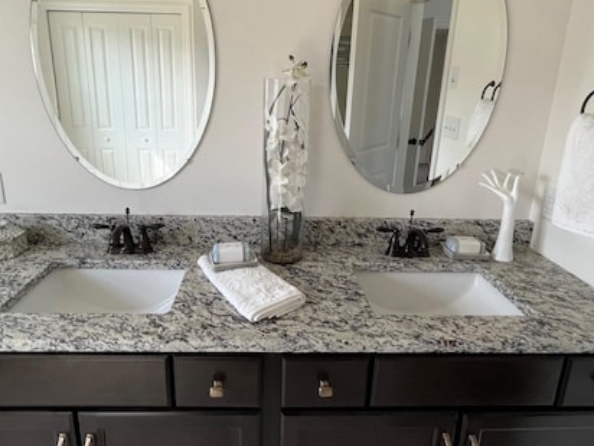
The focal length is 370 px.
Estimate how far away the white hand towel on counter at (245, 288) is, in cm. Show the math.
Endpoints: (202, 255), (287, 313)
Physical size: about 30.0 cm
Apparent size = sqrt((287 - 202)^2 + (313 - 255)^2) = 103 px
Distance = focal length * physical size / apparent size = 370 * 30.0 / 103 = 107.8 cm
